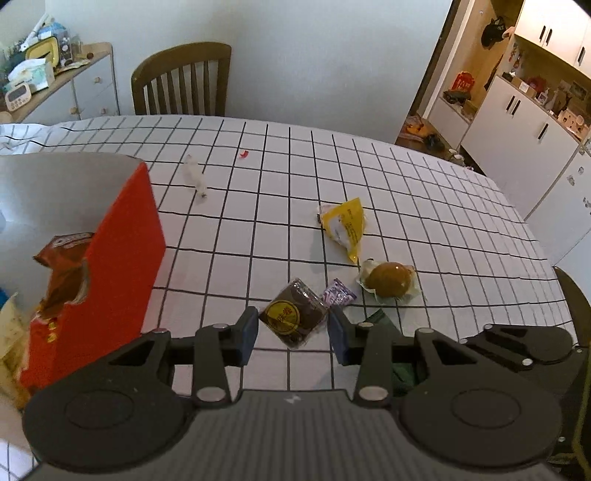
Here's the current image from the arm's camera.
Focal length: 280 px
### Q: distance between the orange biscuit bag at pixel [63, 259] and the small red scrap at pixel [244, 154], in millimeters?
278 mm

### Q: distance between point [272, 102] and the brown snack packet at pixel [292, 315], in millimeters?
1083 mm

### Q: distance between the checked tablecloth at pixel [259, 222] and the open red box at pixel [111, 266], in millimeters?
178 mm

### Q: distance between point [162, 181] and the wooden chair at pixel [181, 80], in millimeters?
690 mm

